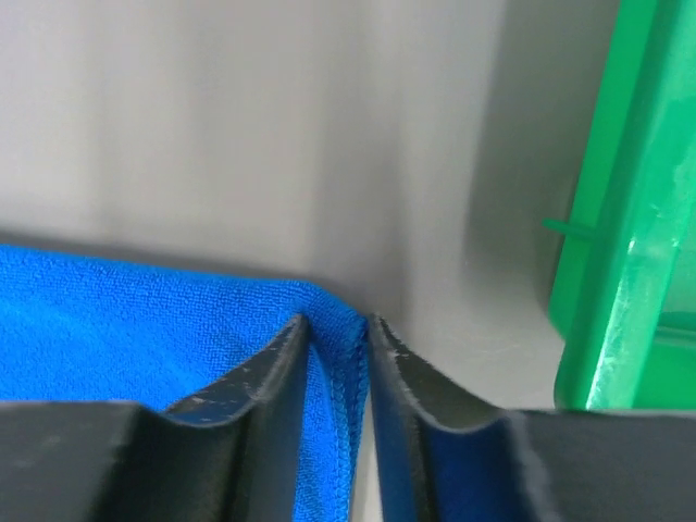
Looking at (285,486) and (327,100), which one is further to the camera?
(327,100)

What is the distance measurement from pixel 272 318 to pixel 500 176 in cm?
8.9

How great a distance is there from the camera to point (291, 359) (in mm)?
101

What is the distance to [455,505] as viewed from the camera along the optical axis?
0.05 metres

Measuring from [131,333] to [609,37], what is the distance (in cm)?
18.3

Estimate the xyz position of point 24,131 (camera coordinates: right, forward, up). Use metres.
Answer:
(-0.113, 0.148, 0.047)

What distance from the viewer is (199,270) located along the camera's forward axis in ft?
0.50

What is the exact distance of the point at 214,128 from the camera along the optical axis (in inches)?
5.58

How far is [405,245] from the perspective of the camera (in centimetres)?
14.4

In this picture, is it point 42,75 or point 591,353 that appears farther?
point 42,75

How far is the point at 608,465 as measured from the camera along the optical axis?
31 millimetres

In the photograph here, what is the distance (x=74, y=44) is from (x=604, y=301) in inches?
6.80

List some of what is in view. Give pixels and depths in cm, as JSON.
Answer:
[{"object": "blue towel", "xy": [109, 315], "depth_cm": 14.9}, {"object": "green plastic tray", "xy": [636, 218], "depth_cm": 8.1}]

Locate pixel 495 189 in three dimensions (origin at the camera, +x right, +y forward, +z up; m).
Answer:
(0.048, 0.138, 0.024)

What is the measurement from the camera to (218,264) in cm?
15.2

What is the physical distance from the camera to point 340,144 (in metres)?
0.14

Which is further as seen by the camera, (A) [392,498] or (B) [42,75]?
(B) [42,75]

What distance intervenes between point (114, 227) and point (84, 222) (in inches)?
0.46
